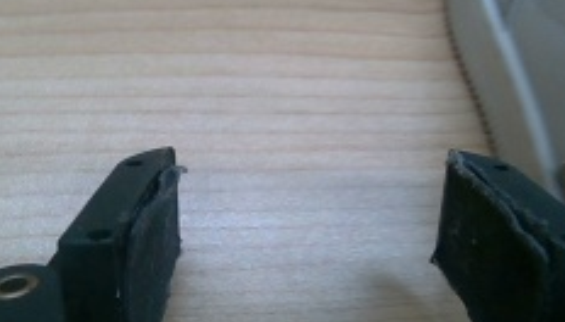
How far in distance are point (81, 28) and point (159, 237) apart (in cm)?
8.4

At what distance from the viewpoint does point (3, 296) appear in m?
0.062

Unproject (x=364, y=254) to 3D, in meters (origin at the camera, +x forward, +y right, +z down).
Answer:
(0.120, 0.018, 0.021)

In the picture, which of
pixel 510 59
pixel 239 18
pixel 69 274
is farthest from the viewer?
pixel 239 18

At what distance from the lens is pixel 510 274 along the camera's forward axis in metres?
0.077

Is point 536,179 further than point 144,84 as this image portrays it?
No

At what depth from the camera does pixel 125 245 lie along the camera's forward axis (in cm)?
7.0

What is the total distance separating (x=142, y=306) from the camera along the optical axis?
0.076 metres

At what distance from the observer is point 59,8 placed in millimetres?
146

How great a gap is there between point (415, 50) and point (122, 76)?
83 mm

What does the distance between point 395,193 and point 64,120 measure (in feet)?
0.272

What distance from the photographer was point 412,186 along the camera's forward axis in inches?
5.16

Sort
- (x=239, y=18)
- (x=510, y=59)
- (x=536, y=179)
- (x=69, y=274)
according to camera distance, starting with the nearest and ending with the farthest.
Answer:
(x=69, y=274) → (x=536, y=179) → (x=510, y=59) → (x=239, y=18)

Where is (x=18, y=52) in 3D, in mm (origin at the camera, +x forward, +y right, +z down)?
(136, -70, -29)

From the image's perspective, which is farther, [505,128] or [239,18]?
[239,18]

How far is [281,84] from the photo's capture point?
0.467 feet

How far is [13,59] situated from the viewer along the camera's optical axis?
0.135 metres

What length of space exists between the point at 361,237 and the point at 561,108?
5.0 centimetres

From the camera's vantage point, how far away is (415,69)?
151 millimetres

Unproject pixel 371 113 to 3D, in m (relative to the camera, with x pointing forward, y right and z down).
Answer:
(0.141, 0.023, -0.013)

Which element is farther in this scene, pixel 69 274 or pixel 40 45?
pixel 40 45

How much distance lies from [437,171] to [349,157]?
22 millimetres

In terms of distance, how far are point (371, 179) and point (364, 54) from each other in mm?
40
